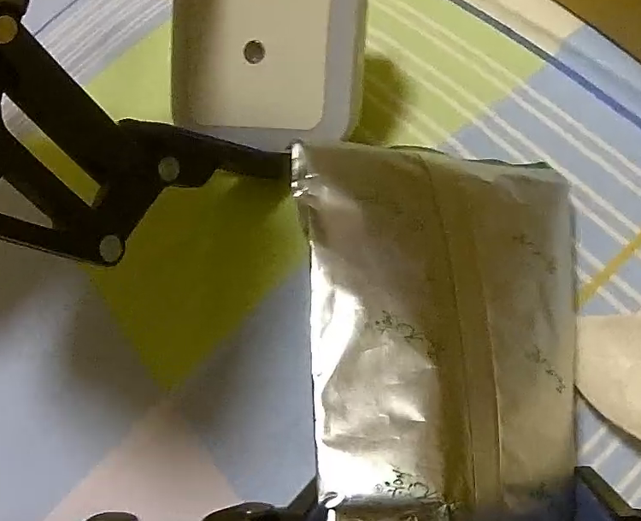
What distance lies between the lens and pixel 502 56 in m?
0.212

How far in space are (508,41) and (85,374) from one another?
184mm

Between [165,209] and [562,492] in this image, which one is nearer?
[562,492]

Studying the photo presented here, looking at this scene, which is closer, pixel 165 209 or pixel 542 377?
pixel 542 377

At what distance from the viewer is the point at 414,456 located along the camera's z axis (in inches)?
4.09

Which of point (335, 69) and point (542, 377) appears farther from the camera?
point (335, 69)

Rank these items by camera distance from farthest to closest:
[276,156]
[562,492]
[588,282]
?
[276,156] → [588,282] → [562,492]

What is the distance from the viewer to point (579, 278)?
172 mm

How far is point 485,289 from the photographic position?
124 millimetres

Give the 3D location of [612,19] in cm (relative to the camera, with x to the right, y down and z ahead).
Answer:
(9.6, -8.6, 19.3)

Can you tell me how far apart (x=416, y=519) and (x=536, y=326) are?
50 millimetres

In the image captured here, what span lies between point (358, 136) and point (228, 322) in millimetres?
75

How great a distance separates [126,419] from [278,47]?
12.0cm

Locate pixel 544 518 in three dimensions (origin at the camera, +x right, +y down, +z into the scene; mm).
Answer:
(42, 49, 110)

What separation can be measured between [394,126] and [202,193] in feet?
0.224

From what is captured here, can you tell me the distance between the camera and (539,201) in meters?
0.140

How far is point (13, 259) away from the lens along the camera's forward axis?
0.229m

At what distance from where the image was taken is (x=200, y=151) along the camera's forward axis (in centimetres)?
18.3

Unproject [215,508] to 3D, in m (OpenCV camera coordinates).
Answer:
(-0.031, 0.068, 0.168)

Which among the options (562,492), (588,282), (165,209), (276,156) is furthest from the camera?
(165,209)

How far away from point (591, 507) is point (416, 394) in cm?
3.9

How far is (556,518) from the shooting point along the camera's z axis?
0.112m

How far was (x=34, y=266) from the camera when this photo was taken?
0.734ft
